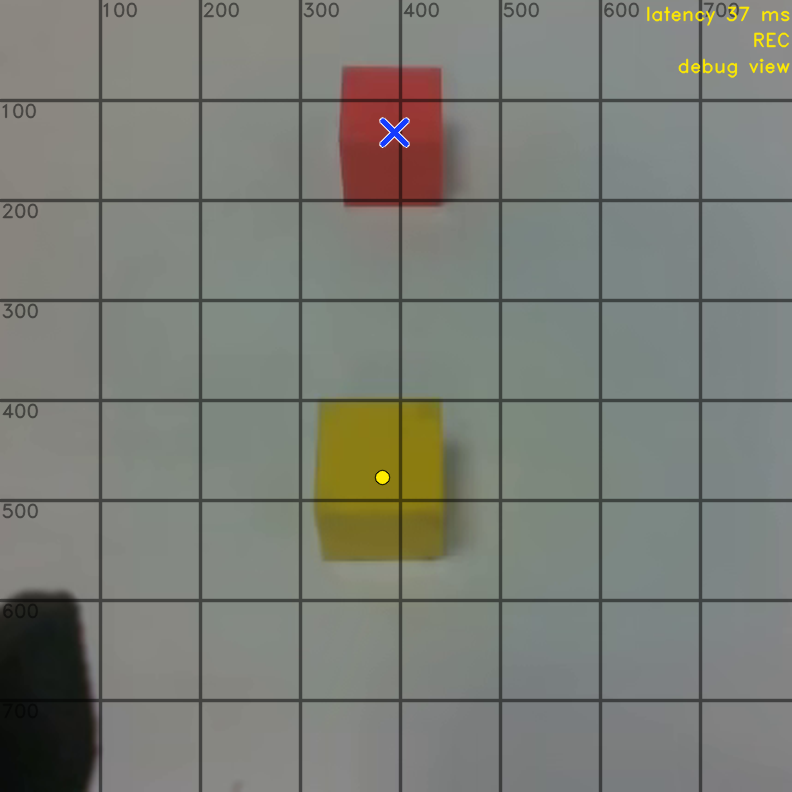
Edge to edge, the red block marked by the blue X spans 39 mm.
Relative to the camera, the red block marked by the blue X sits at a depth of 431 mm.
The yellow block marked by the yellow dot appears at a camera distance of 350 mm.
